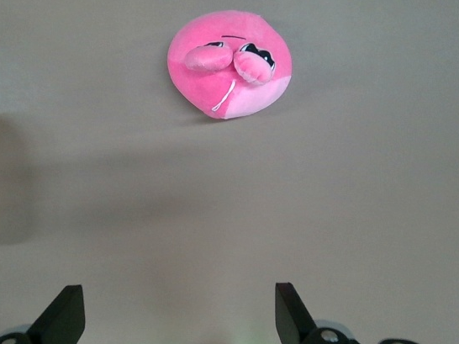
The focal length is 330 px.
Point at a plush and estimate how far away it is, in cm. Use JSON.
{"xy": [229, 65], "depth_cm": 42.1}
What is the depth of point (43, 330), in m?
0.114
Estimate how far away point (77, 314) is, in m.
0.144
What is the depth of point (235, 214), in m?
0.629
